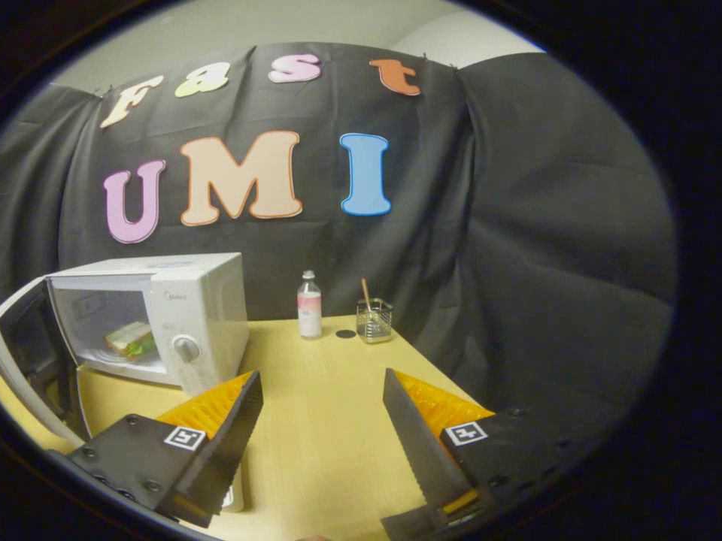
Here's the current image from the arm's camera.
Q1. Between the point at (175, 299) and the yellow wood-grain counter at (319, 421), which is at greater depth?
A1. yellow wood-grain counter at (319, 421)

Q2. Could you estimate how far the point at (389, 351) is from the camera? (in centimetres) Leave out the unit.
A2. 52.8

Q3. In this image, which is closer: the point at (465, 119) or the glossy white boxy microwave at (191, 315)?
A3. glossy white boxy microwave at (191, 315)

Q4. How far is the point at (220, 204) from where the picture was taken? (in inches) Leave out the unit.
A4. 22.3

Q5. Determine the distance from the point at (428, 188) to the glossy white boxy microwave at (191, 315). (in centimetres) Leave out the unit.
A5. 74.6

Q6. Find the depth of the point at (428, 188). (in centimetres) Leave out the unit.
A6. 72.3

